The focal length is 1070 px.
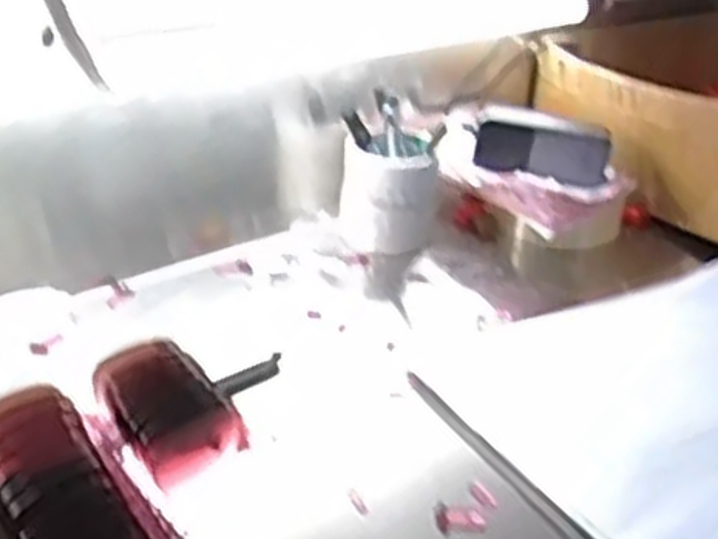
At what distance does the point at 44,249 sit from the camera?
0.885 m

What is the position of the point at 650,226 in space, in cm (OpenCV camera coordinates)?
(29.2, -4.3, 105.7)

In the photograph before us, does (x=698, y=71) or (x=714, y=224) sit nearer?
(x=714, y=224)

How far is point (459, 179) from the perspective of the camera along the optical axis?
3.300 feet

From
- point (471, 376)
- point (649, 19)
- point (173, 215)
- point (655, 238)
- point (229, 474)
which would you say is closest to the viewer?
point (229, 474)

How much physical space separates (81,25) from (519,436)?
441 mm

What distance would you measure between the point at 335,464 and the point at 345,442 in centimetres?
2.6

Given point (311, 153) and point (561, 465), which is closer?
point (561, 465)

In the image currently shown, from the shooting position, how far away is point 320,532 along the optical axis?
0.635 metres

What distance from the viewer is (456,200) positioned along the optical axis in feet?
3.392

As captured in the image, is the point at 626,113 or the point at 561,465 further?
the point at 626,113

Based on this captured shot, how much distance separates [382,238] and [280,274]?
0.101 m

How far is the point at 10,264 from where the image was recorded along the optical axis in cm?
88.0

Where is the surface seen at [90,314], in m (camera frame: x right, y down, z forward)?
(-0.209, 0.035, 0.850)

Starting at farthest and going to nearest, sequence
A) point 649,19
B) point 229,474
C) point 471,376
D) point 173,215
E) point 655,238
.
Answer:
point 649,19, point 655,238, point 173,215, point 471,376, point 229,474

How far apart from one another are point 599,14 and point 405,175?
32.7cm

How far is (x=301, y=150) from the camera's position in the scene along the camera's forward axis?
3.386ft

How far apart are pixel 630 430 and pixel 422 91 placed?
49.9 cm

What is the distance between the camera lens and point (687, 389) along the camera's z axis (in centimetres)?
78.8

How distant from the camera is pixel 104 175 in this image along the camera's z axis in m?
0.870

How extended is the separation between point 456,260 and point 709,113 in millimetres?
266

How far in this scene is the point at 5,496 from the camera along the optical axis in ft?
1.716

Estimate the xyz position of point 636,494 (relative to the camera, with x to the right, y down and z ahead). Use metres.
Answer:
(0.177, 0.144, 0.680)
